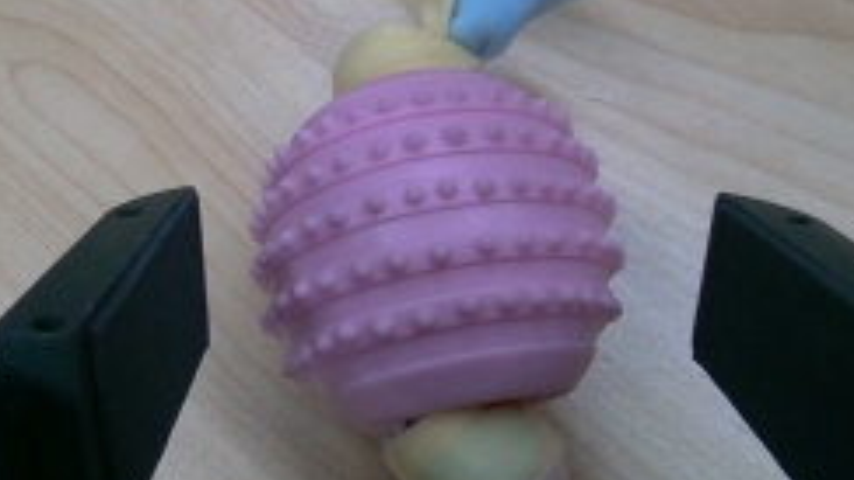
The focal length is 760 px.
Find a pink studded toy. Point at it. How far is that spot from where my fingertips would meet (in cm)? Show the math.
Where the fingertips would meet: at (450, 257), depth ≈ 11.2 cm
Pink studded toy: at (439, 257), depth ≈ 9.6 cm
Ahead = object depth − fingertip depth = 9.6 − 11.2 = -1.6 cm
Right of the fingertips ≈ -0.3 cm
Down from the fingertips ≈ -0.1 cm
Straight-line distance = √(ahead² + right² + down²) = √((-1.6)² + (-0.3)² + (-0.1)²) = 1.6 cm
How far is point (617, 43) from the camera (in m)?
0.168
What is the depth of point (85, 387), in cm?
6.7
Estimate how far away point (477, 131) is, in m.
0.104
